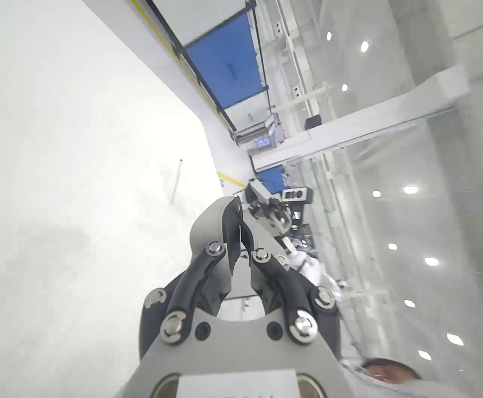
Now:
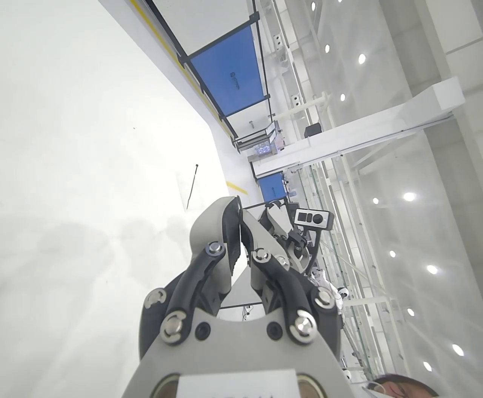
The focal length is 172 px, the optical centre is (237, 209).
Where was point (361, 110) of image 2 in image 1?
[363, 101]
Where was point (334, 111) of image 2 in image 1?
[335, 102]
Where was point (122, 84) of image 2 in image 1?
[100, 81]
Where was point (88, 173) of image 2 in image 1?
[62, 173]
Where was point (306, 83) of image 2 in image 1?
[307, 73]
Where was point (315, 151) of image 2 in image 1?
[315, 144]
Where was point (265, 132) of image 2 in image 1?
[264, 124]
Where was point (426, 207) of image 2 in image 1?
[426, 200]
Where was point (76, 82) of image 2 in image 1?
[49, 83]
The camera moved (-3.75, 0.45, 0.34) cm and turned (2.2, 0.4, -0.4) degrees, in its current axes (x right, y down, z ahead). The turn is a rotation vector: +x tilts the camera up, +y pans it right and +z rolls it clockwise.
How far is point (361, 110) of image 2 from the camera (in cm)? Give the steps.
In image 1: (363, 101)
Lens distortion: small
Corrected for the turn = (363, 101) rotated by (-2.2, -0.4, 0.4) degrees = (359, 111)
Disparity in x = 359 - 361 = -2 px, too small to triangulate
Estimated depth ≈ 326.2 cm
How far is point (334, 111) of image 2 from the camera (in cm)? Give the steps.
In image 1: (335, 102)
Lens distortion: small
Corrected for the turn = (335, 102) rotated by (-2.2, -0.4, 0.4) degrees = (332, 112)
Disparity in x = 332 - 334 = -2 px, too small to triangulate
Estimated depth ≈ 406.3 cm
